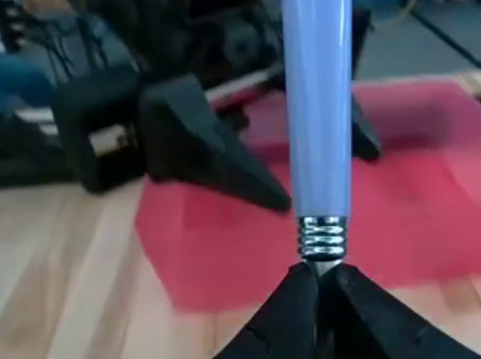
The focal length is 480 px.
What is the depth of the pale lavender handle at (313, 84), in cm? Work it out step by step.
Physical size: about 1.4 cm
Edges: (287, 84), (350, 84)
Apparent size = 350 - 287 = 63 px
Depth = focal length * physical size / apparent size = 480 * 1.4 / 63 = 10.7 cm
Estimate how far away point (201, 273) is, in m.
0.272
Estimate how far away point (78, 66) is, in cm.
143.8
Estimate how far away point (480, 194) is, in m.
0.372
